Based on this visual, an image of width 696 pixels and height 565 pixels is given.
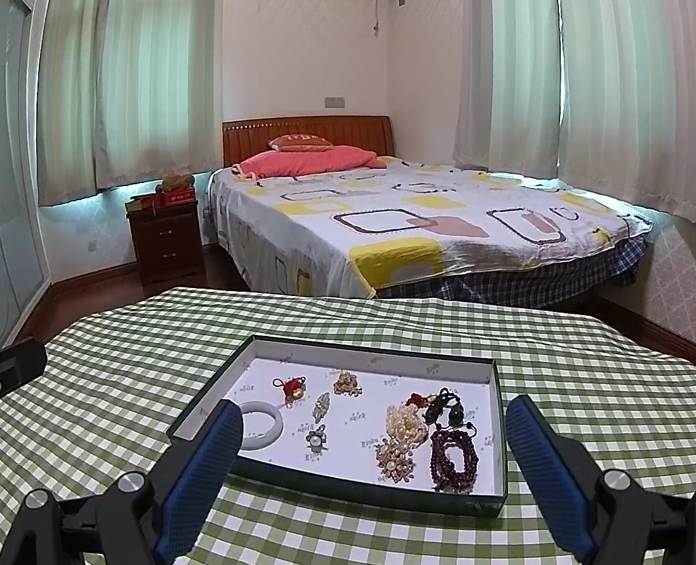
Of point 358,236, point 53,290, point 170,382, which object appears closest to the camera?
point 170,382

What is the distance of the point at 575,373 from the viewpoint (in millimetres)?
450

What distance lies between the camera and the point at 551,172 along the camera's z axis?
5.620 ft

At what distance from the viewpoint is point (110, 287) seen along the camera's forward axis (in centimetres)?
222.5

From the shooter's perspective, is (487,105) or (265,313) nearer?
(265,313)

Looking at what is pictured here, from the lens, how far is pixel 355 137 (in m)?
2.879

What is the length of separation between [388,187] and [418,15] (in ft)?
6.143

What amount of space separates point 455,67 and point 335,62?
986mm

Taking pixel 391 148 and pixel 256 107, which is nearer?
pixel 256 107

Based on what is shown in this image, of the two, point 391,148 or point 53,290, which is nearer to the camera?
point 53,290

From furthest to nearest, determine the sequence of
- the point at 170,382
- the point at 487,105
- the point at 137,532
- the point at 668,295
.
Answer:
1. the point at 487,105
2. the point at 668,295
3. the point at 170,382
4. the point at 137,532

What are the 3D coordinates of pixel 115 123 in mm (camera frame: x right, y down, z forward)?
(-1525, -1051, 1960)

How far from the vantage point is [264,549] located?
0.250m

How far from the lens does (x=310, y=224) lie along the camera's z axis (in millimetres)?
946

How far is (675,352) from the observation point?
119.6 centimetres

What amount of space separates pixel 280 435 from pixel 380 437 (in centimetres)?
10.8

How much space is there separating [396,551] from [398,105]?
3.111m

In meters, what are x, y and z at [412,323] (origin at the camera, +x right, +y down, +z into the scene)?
(0.112, 0.070, 0.643)

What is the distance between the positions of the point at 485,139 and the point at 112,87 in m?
2.386

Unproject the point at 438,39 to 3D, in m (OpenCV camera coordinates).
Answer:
(0.614, -1.758, 2.242)

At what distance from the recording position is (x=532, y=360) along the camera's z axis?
0.484 meters

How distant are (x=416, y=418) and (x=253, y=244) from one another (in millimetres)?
1126

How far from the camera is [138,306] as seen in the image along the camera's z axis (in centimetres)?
73.2
